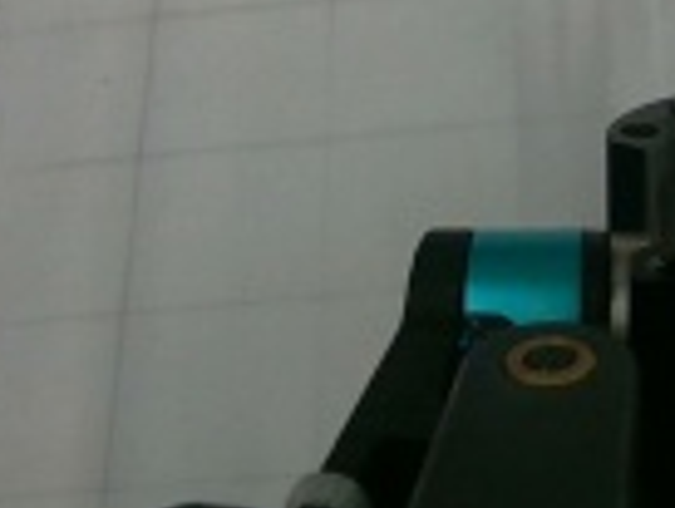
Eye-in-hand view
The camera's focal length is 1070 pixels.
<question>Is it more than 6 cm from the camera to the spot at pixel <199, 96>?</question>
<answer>yes</answer>
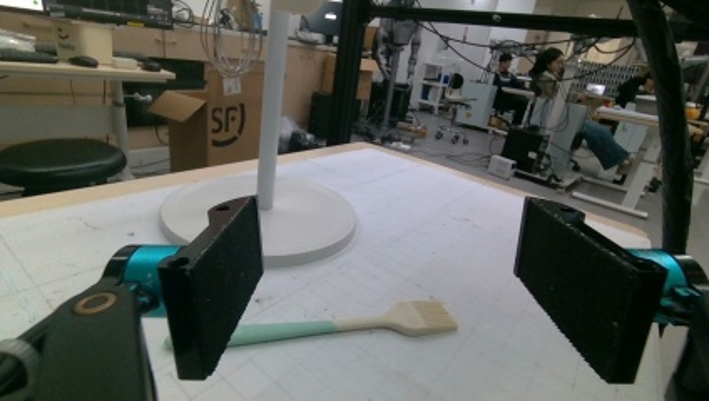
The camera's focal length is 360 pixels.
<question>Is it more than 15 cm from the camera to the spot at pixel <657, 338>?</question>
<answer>yes</answer>
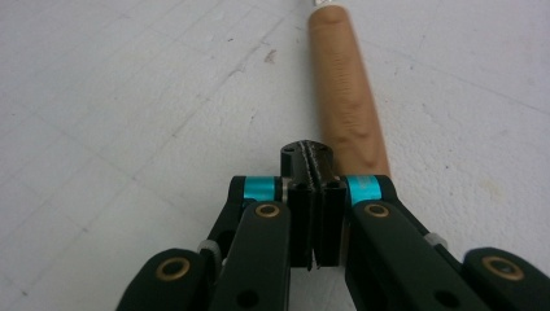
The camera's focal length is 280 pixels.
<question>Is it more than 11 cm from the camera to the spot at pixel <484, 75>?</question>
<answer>yes</answer>
